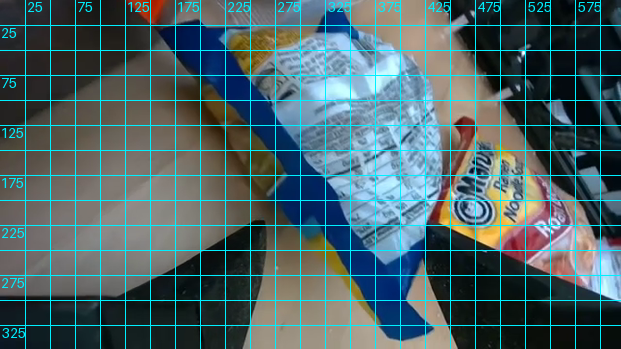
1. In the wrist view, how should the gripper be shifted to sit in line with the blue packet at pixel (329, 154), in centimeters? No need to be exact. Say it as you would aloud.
one centimetre to the left, three centimetres up
